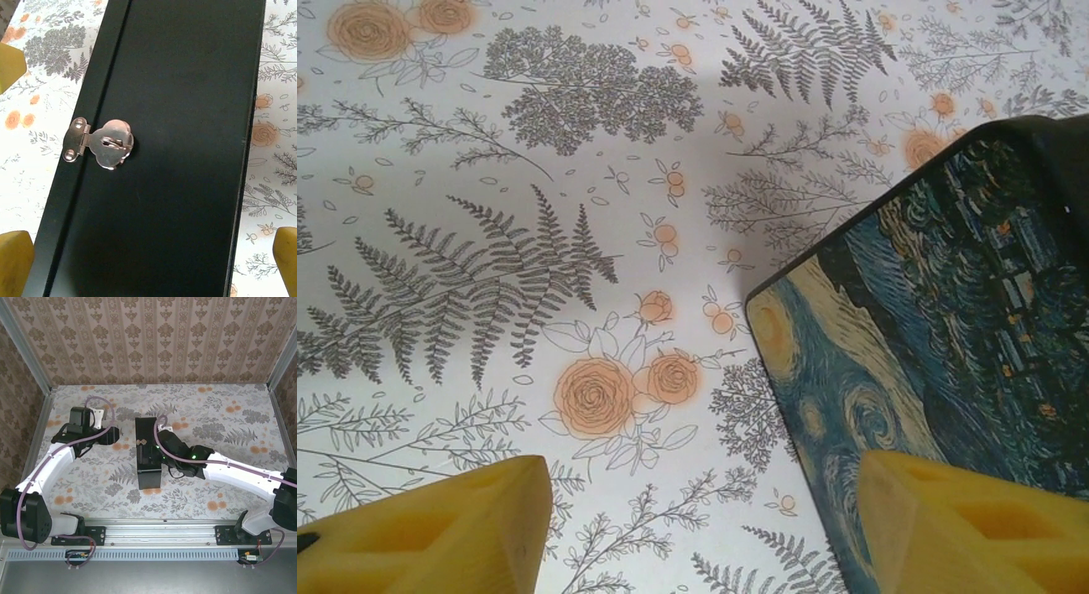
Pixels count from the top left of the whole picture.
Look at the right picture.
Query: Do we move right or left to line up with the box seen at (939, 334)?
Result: Right, that's it.
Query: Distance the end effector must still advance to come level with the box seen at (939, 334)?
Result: That'd be 2.5 in.
